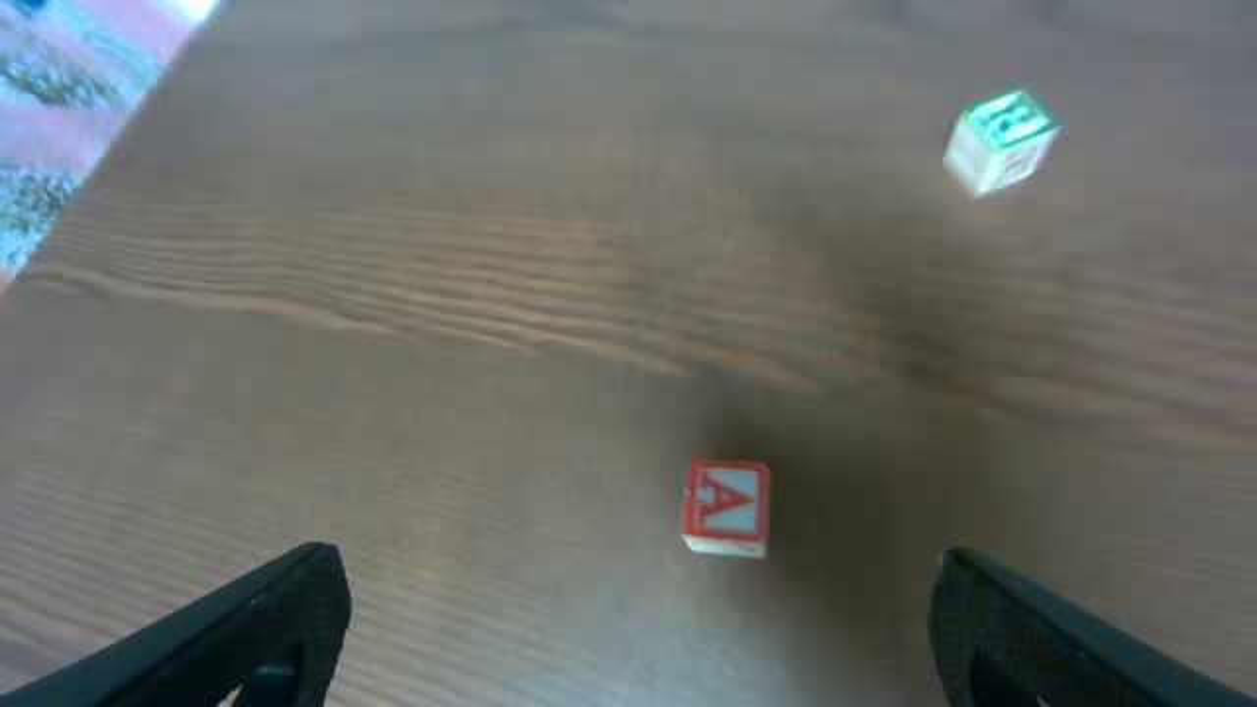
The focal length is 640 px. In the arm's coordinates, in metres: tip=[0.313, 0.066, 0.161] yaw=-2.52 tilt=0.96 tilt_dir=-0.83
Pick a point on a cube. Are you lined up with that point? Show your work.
Cube: at (1006, 130)
Spot straight below the gripper: (705, 649)
Error right in the picture ≈ 0.150 m
Error up in the picture ≈ 0.211 m
Picture right, in the arm's axes = (cos(yaw), sin(yaw)) = (cos(-2.52), sin(-2.52)) = (-0.813, -0.582)
Picture up, in the arm's axes = (-sin(yaw), cos(yaw)) = (0.582, -0.813)
Move = error right · picture right + error up · picture up = 0.150 · (-0.813, -0.582) + 0.211 · (0.582, -0.813) = (0.001, -0.259) m
New position = tip + move = (0.313, 0.066) + (0.001, -0.259) = (0.314, -0.193) m
Length of the move = √(0.001² + (-0.259)²) = 0.259 m
Lined up (within 0.02 m)? 0.259 ≥ 0.02, so no
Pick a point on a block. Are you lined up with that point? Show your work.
Block: at (727, 488)
Spot straight below the gripper: (705, 649)
Error right in the picture ≈ 0.013 m
Error up in the picture ≈ 0.053 m
Picture right, in the arm's axes = (cos(yaw), sin(yaw)) = (cos(-2.52), sin(-2.52)) = (-0.813, -0.582)
Picture up, in the arm's axes = (-sin(yaw), cos(yaw)) = (0.582, -0.813)
Move = error right · picture right + error up · picture up = 0.013 · (-0.813, -0.582) + 0.053 · (0.582, -0.813) = (0.020, -0.051) m
New position = tip + move = (0.313, 0.066) + (0.020, -0.051) = (0.333, 0.015) m
Length of the move = √(0.020² + (-0.051)²) = 0.055 m
Lined up (within 0.02 m)? 0.055 ≥ 0.02, so no
